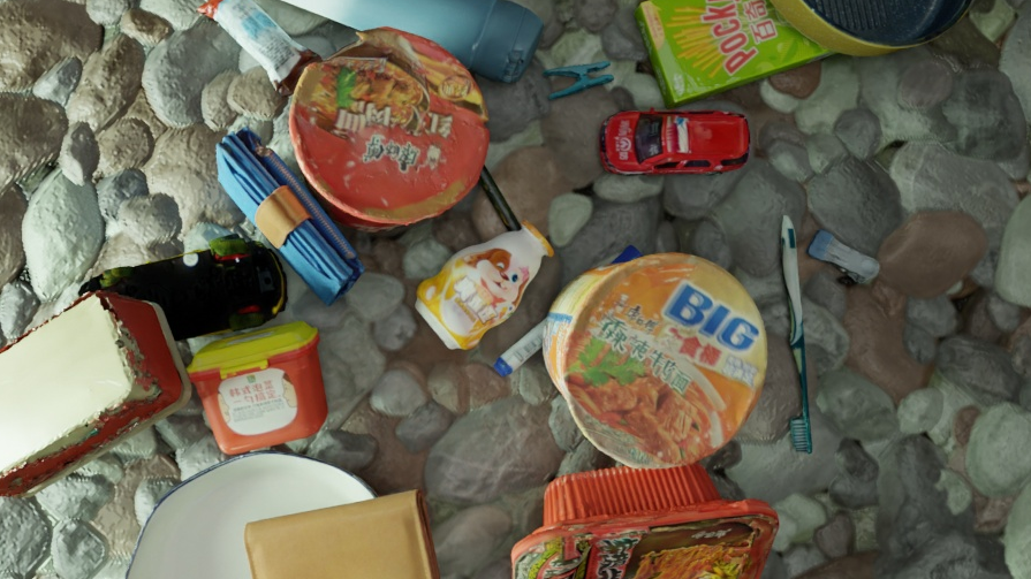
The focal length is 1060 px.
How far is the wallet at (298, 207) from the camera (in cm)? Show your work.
Endpoints: (221, 140), (351, 286)
Actual size ≈ 14.3 cm
Size in the image = √((351 − 221)² + (286 − 140)²) = 195 px
Depth = focal length × actual size ÷ size in the image = 1060 × 14.3 ÷ 195 = 77.7 cm
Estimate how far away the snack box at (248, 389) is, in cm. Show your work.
Endpoints: (187, 370), (319, 339)
Actual size ≈ 10.0 cm
Size in the image = √((319 − 187)² + (370 − 339)²) = 136 px
Depth = focal length × actual size ÷ size in the image = 1060 × 10.0 ÷ 136 = 77.9 cm
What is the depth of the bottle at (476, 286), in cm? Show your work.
Endpoints: (431, 329), (543, 235)
Actual size ≈ 11.1 cm
Size in the image = √((543 − 431)² + (329 − 235)²) = 146 px
Depth = focal length × actual size ÷ size in the image = 1060 × 11.1 ÷ 146 = 80.6 cm
